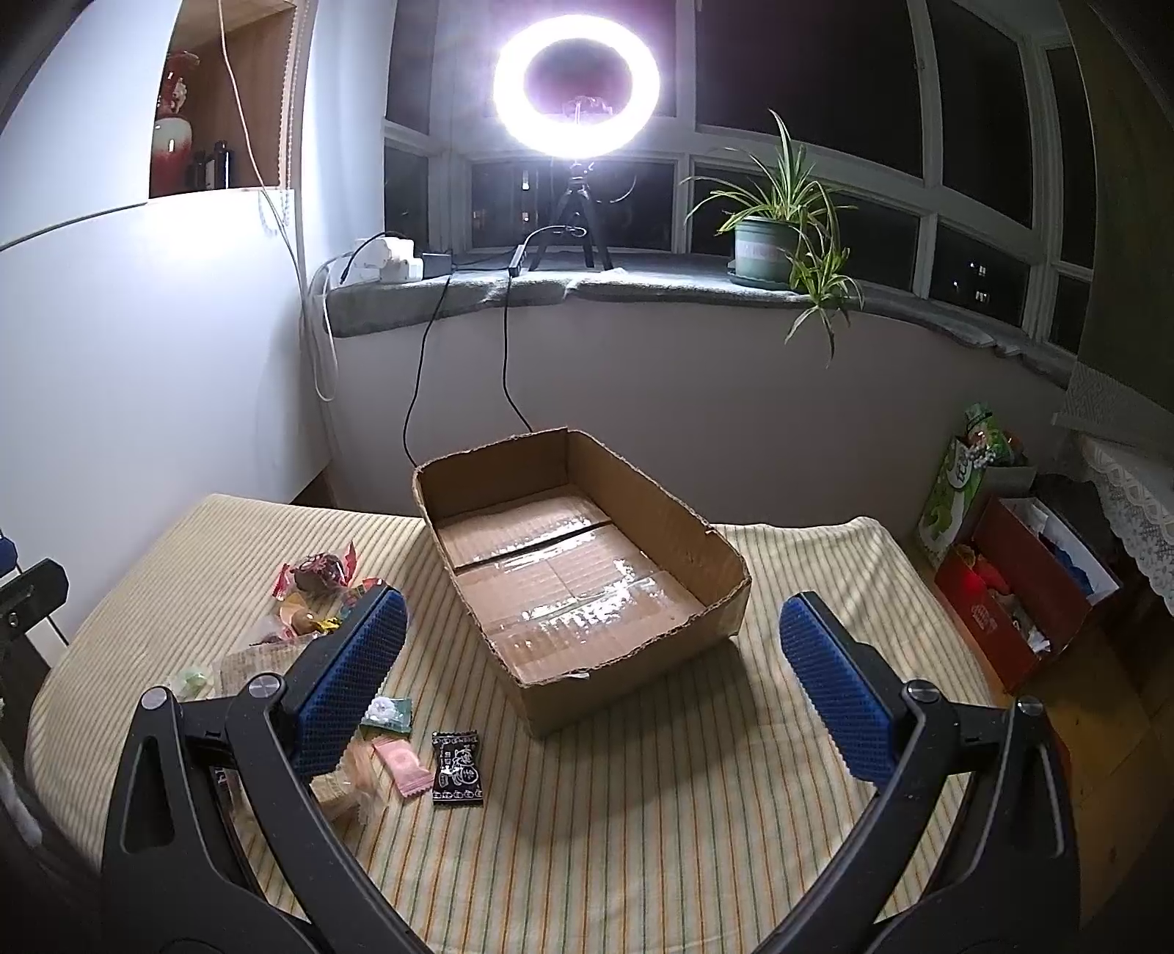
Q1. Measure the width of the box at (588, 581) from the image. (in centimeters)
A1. Something like 18.1 cm.

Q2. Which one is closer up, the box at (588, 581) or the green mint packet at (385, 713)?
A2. It's the green mint packet.

